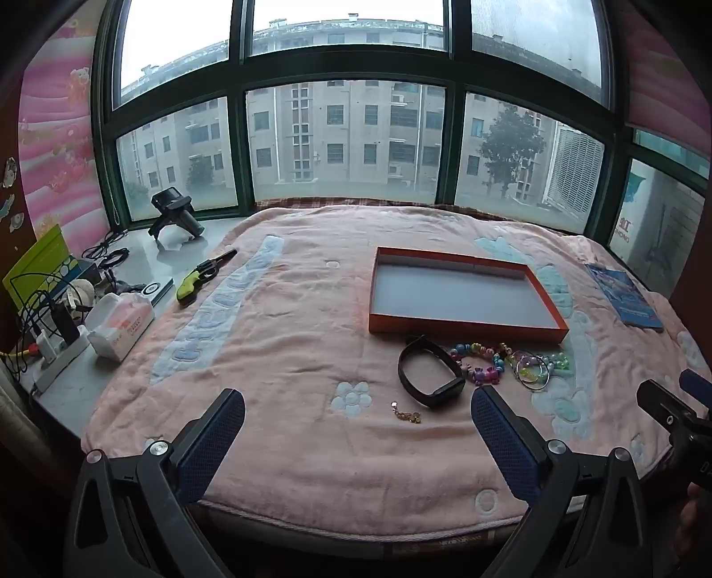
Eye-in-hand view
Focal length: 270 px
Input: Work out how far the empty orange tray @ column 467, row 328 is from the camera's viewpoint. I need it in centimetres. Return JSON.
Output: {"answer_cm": 32.9}
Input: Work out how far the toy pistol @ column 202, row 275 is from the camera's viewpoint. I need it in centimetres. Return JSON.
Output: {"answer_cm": 45.9}
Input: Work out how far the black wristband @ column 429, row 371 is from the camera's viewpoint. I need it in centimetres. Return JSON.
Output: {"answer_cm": 30.2}
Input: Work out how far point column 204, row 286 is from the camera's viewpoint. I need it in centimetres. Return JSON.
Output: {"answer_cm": 44.5}
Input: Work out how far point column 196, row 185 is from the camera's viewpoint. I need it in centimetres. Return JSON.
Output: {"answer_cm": 73.4}
